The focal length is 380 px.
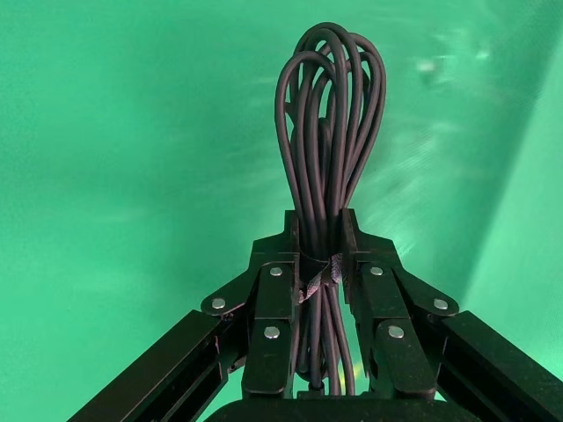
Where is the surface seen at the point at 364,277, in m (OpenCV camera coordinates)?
(0.026, 0.021, 0.118)

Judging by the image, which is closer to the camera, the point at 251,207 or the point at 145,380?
the point at 145,380

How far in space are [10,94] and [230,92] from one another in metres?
0.129

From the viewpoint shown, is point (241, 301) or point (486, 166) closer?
point (241, 301)

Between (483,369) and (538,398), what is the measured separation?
13 mm

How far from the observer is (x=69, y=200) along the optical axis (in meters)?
0.240

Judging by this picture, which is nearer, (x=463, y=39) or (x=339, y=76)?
(x=339, y=76)

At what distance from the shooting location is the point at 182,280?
0.806ft

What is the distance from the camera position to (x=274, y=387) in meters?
0.081

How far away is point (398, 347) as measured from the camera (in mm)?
89

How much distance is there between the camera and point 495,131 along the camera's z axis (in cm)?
21.2

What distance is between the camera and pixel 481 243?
224 mm

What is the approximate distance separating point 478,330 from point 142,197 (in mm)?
201

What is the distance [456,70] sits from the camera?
20.9 centimetres

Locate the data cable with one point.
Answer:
(329, 115)

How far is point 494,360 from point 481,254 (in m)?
0.157

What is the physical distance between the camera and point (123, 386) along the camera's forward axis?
0.274 ft

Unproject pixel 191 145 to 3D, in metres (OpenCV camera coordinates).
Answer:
(-0.054, -0.039, 0.232)
